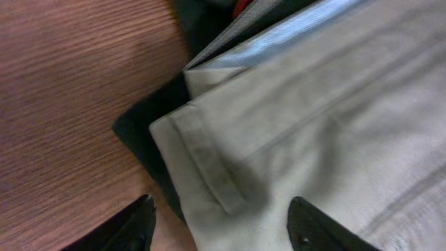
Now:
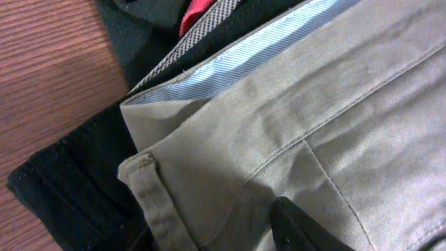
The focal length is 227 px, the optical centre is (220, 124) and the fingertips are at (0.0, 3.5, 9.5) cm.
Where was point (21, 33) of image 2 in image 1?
[110, 9]
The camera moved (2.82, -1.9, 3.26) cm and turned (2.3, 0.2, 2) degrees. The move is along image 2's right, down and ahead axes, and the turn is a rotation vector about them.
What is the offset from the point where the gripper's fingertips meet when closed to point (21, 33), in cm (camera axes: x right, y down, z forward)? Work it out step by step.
In image 1: (110, 9)
Lens distortion: small
With the camera's turn undone = (110, 9) rotated by (-2.3, -0.2, -2) degrees = (107, 24)
Shift in x = 107 - 21 = 86 px
Pixels from centre = 107 - 220 = -113 px
Depth = (focal length · move right - pixels from centre · move ahead) / shift = (227 · 2.82 - (-113) · 3.26) / 86 = (640.14 - (-368.38)) / 86 = 1008.52 / 86 = 11.7 cm
Right of the camera = (x - centre x) · depth / focal length = (21 - 220) · 11.7 / 227 = -10.3 cm
Down from the camera = (y - centre y) · depth / focal length = (33 - 124) · 11.7 / 227 = -4.7 cm
Offset = (right, down, depth) - fingertips = (-10.3, -4.7, 11.7) - (0.0, 3.5, 9.5) = (-10.3, -8.2, 2.2) cm
Would closing now pinch that exact spot? no
